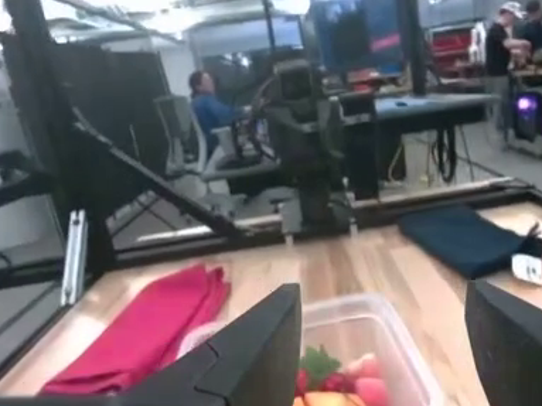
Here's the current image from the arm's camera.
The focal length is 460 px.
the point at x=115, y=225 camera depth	80.6cm.
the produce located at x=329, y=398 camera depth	31.2cm.
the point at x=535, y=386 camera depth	6.8cm.
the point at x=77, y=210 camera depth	75.9cm.
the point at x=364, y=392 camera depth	31.9cm.
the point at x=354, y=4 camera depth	124.1cm.
